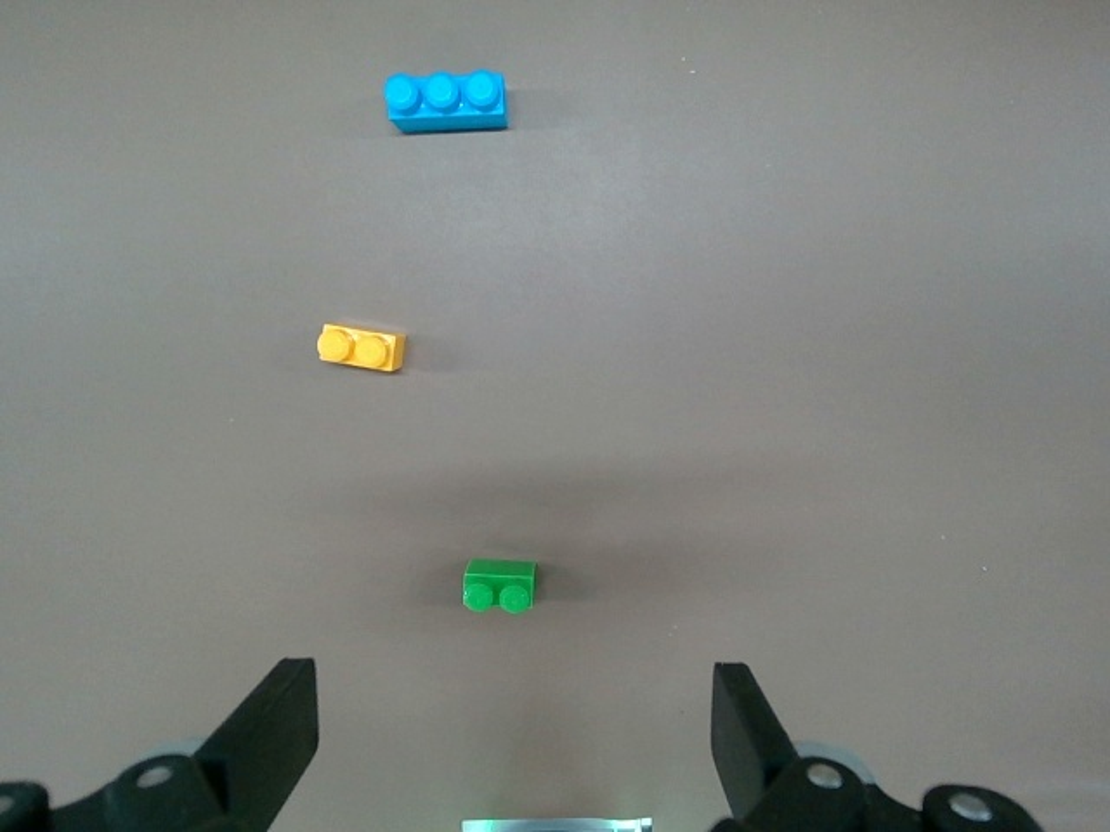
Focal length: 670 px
I'm curious, is the green brick at pixel (503, 585) wider than 2 centimetres?
a. No
b. Yes
b.
Given a 7 centimetres finger opening, is the block at pixel (441, 103) too wide?
a. Yes
b. No
b.
For moving the block at pixel (441, 103) to the green brick at pixel (503, 585), state the direction in the image: up or down.
a. up
b. down
b.
